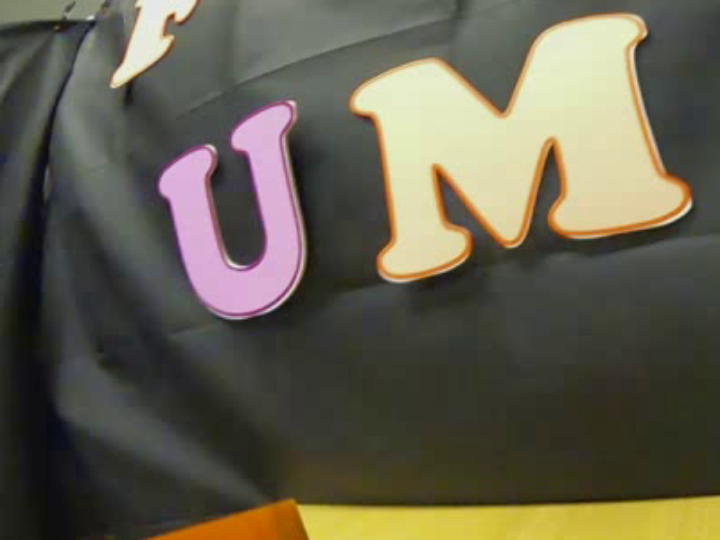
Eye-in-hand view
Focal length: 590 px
[request] What is the distance between the camera and the spot at pixel (x=476, y=155)?
[reply] 66.0 centimeters.
[request] Which one is closer to the lens, the spot at pixel (x=243, y=183) or the spot at pixel (x=467, y=87), in this image?
[reply] The spot at pixel (x=467, y=87).
[request] how far away is the spot at pixel (x=476, y=155) from the spot at pixel (x=462, y=146)
[reply] 2.4 centimeters.
[request] Find how much deeper the spot at pixel (x=223, y=140) is than the spot at pixel (x=462, y=146) in this image.
[reply] 21.7 centimeters.
[request] Can you tell if the spot at pixel (x=535, y=192) is closer to the camera than the spot at pixel (x=343, y=309)? Return a boolean.
[reply] True
[request] What is the direct line distance between the spot at pixel (x=243, y=183) and the spot at pixel (x=535, y=192)?
[reply] 43.4 centimeters.
[request] How far apart, point to point, are the spot at pixel (x=223, y=140) and the spot at pixel (x=467, y=87)?
[reply] 40.3 centimeters.
